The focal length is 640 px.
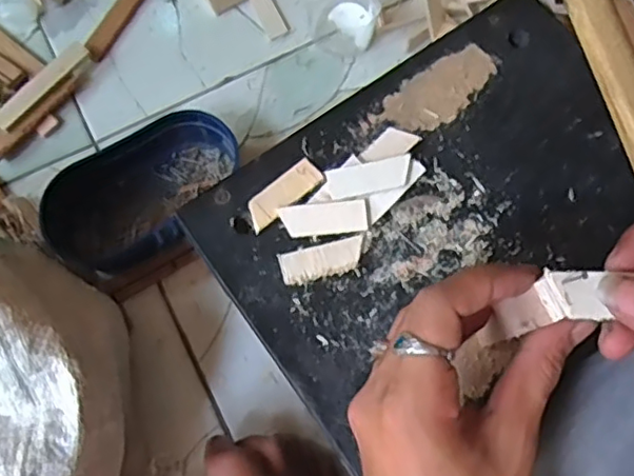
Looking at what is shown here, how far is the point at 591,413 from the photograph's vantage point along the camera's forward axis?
14.34 inches

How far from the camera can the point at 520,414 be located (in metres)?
0.26

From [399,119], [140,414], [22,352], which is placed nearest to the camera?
[22,352]

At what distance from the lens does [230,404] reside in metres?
0.48

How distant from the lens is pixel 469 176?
1.273ft

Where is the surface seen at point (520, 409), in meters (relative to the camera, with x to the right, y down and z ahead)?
(0.084, 0.070, 0.264)

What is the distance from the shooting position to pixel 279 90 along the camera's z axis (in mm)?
555

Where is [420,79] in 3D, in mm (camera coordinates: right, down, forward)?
(66, -100, 407)

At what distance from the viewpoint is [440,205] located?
0.38 meters

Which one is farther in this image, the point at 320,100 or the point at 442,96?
the point at 320,100

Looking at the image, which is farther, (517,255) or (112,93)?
(112,93)

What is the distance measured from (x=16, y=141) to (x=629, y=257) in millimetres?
473

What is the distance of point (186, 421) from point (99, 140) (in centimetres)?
24.6

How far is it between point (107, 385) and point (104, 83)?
0.28m

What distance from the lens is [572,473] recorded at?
1.167 feet

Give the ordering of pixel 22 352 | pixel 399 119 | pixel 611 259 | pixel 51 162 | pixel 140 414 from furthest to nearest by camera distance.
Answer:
pixel 51 162 > pixel 140 414 > pixel 399 119 > pixel 22 352 > pixel 611 259

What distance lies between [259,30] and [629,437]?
1.409 feet

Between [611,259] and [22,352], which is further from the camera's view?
[22,352]

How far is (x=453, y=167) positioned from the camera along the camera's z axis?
1.281 ft

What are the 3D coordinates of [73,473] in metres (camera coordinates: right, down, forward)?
(-0.137, 0.133, 0.363)

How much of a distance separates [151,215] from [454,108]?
256mm

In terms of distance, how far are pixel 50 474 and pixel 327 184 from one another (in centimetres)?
22.4

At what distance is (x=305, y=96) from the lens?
553 millimetres
